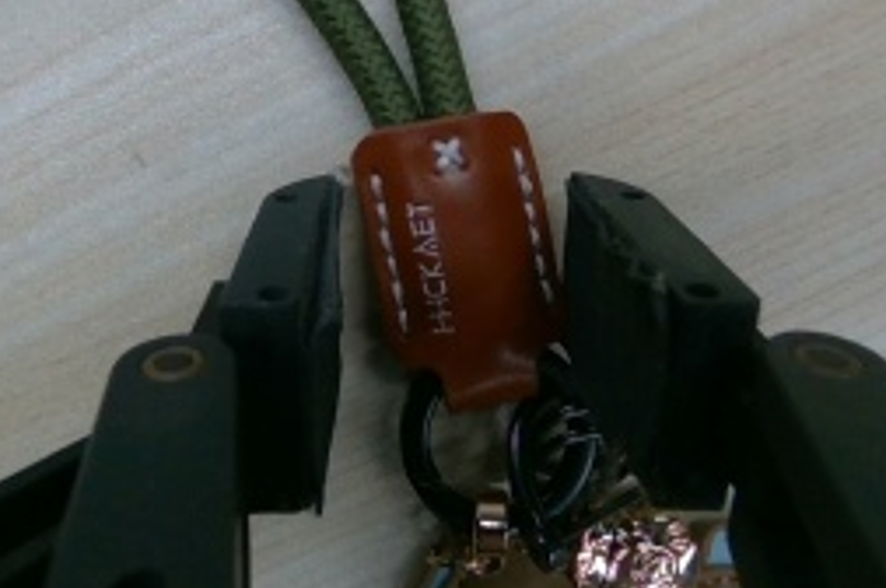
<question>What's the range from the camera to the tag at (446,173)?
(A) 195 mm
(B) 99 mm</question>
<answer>(B) 99 mm</answer>
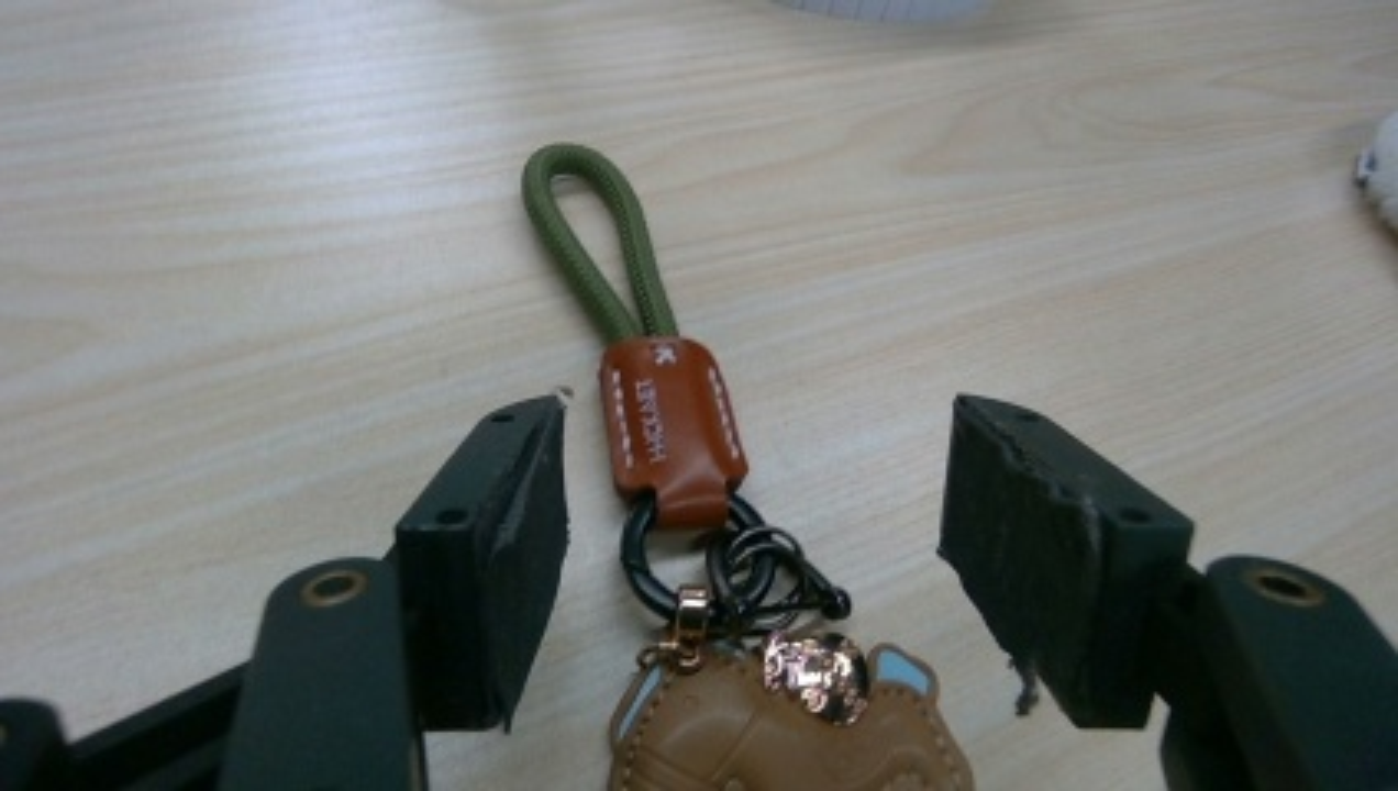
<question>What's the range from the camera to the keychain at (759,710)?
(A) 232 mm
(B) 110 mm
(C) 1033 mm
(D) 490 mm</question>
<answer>(B) 110 mm</answer>
